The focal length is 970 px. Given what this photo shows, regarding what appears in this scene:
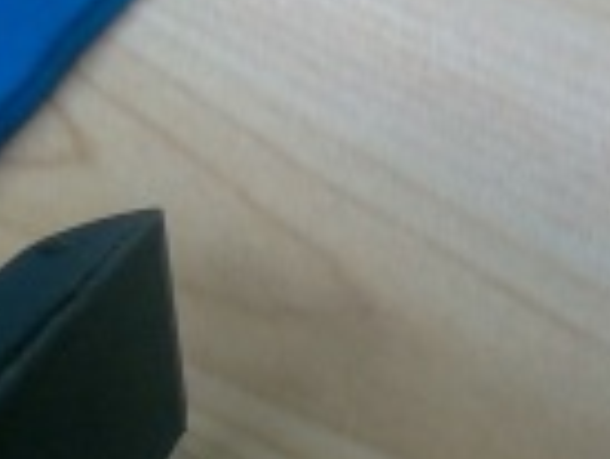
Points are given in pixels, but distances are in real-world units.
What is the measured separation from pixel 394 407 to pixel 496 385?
1.3 centimetres

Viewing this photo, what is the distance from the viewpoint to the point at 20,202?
0.138 meters

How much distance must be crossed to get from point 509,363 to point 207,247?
1.65 inches

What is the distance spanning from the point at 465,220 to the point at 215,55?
43mm

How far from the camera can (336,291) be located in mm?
125

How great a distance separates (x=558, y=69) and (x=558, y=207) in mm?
20

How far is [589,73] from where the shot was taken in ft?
0.416

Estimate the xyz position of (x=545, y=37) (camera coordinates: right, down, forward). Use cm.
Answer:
(3.3, -2.6, 12.9)

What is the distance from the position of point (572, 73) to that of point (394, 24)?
0.026 metres

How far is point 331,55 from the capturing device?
0.442ft

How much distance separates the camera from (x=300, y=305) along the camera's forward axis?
0.412 feet

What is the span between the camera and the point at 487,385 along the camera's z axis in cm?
11.8

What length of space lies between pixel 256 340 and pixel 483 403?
29 millimetres

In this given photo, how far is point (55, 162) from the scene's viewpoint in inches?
5.50

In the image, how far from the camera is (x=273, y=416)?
122mm

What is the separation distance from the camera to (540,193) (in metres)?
0.123

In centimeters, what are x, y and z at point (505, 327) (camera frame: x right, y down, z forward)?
(2.5, 1.2, 12.0)

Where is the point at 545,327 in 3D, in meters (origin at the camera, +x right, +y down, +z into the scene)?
(0.030, 0.012, 0.118)
